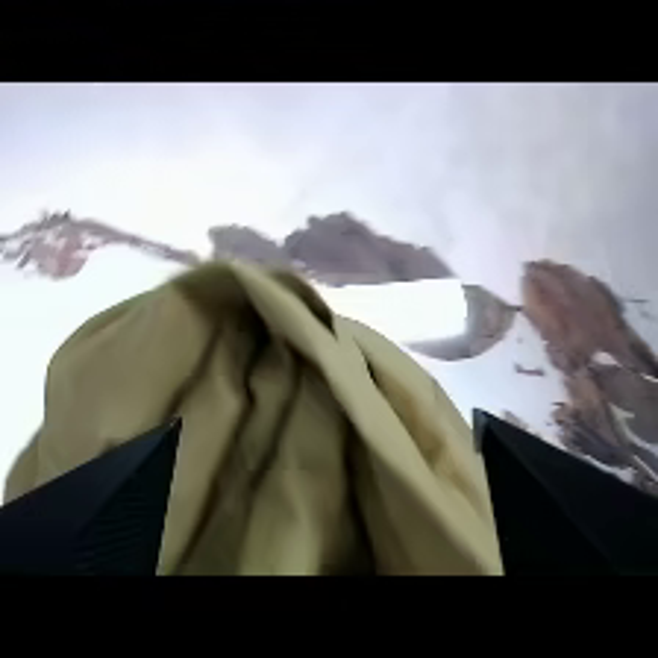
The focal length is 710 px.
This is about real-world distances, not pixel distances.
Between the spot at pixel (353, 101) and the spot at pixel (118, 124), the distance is 18 cm.
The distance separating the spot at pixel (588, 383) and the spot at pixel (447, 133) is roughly 22 cm.
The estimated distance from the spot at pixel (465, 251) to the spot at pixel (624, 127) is 20 cm.
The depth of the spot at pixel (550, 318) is 52 cm.
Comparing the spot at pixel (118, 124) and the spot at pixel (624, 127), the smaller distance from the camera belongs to the spot at pixel (118, 124).
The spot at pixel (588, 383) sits 50 cm from the camera.
